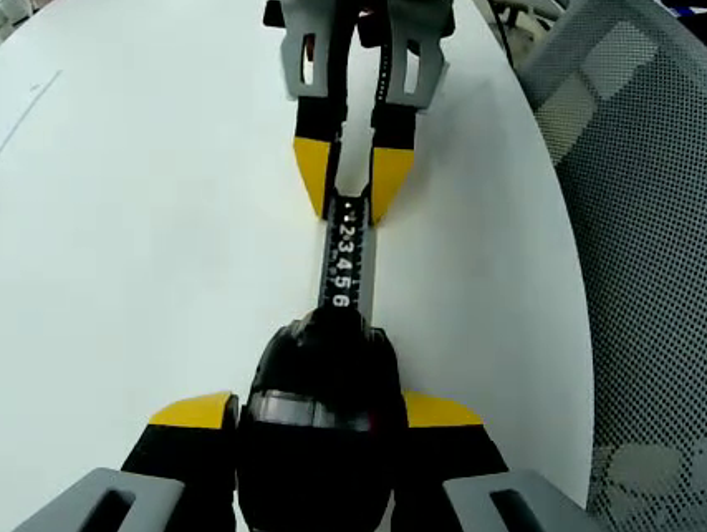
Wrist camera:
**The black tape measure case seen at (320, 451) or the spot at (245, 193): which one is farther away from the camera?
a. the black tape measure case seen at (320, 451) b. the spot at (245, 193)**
b.

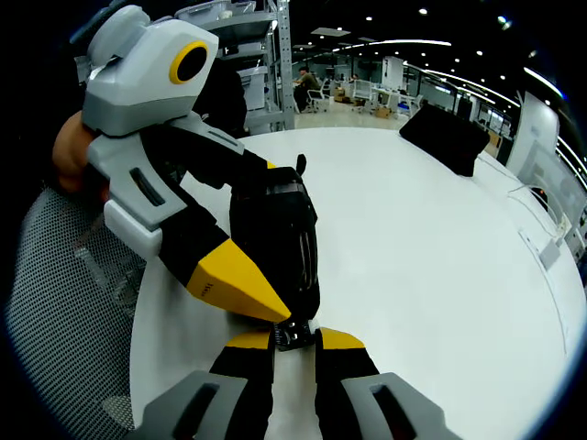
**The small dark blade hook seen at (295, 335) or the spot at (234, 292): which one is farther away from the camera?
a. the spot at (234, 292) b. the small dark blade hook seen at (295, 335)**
b.

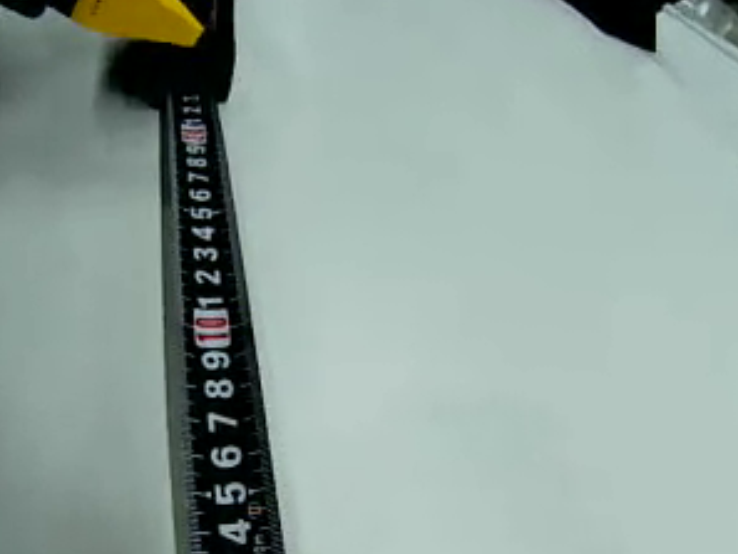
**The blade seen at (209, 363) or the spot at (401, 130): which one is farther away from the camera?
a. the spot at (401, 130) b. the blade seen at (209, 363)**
a.

